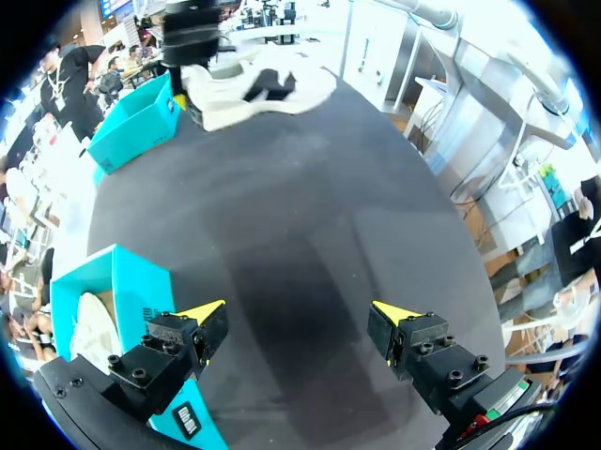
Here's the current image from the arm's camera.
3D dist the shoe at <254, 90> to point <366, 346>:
43 centimetres
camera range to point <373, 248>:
33 centimetres
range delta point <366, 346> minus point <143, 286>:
5 centimetres
